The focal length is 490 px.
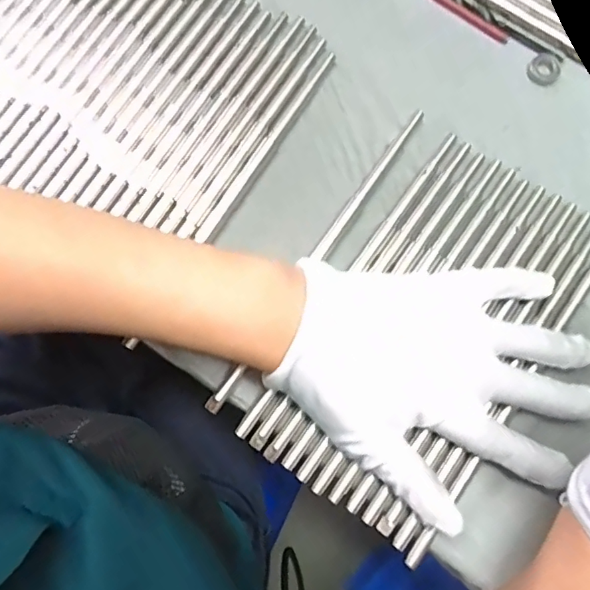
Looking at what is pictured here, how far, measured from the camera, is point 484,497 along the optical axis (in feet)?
0.866

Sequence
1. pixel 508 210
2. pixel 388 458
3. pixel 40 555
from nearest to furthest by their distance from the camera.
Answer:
pixel 40 555 < pixel 388 458 < pixel 508 210

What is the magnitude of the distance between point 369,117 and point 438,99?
43 mm

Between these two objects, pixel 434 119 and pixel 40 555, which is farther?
pixel 434 119

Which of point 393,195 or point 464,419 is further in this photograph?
point 393,195

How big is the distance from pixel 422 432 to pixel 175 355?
14.5cm

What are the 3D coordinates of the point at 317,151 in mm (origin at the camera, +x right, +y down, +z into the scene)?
(13, -86, 297)

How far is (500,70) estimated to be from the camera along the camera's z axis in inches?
12.11

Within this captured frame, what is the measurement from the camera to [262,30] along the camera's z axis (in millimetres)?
308

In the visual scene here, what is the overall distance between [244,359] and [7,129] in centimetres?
20.8

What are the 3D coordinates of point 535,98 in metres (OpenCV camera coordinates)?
(0.150, -0.122, 0.306)

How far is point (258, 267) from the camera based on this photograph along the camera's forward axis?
0.227 meters

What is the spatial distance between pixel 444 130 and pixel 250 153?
0.388 ft

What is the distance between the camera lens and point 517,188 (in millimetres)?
292

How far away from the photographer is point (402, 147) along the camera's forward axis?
0.296 m

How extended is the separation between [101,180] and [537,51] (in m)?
0.280

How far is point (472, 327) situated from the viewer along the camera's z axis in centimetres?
26.1

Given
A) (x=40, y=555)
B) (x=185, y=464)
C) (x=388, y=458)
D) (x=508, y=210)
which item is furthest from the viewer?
(x=185, y=464)

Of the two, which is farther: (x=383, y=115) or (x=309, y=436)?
(x=383, y=115)

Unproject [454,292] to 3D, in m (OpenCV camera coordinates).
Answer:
(0.085, -0.001, 0.263)

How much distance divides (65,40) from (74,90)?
36 millimetres

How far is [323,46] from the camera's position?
307mm

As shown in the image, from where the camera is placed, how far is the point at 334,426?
0.241m
